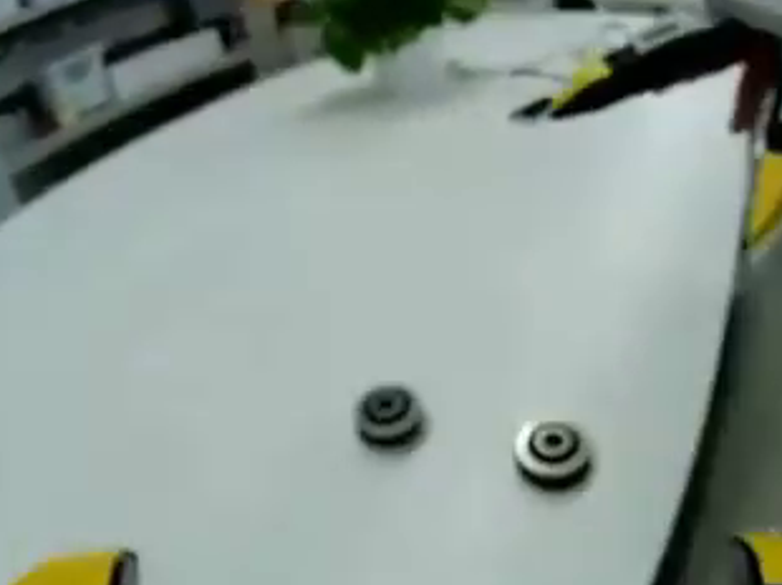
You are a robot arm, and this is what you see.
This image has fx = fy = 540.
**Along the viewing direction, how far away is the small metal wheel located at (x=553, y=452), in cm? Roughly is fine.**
28

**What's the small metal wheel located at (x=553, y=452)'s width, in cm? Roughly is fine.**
4

